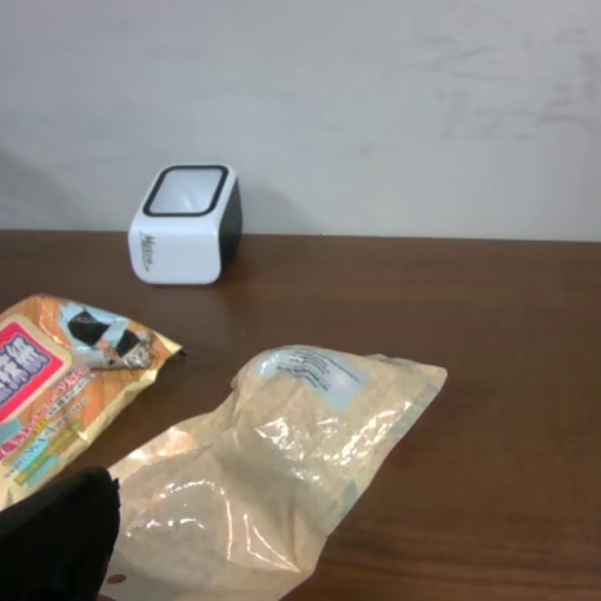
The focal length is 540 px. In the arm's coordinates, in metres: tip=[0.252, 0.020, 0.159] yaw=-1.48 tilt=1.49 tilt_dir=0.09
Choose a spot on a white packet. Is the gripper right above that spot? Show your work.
White packet: at (242, 484)
Where the gripper would land: below the picture
Gap right in the picture ≈ -0.075 m
Gap up in the picture ≈ 0.137 m
Picture right, in the arm's axes = (cos(yaw), sin(yaw)) = (cos(-1.48), sin(-1.48)) = (0.091, -0.996)
Picture up, in the arm's axes = (-sin(yaw), cos(yaw)) = (0.996, 0.091)
Move = gap right · picture right + gap up · picture up = -0.075 · (0.091, -0.996) + 0.137 · (0.996, 0.091) = (0.130, 0.087) m
Target = tip + move = (0.252, 0.020) + (0.130, 0.087) = (0.382, 0.107) m
Length of the move = √(0.130² + 0.087²) = 0.156 m
Lined up (within 0.02 m)? 0.156 ≥ 0.02, so no
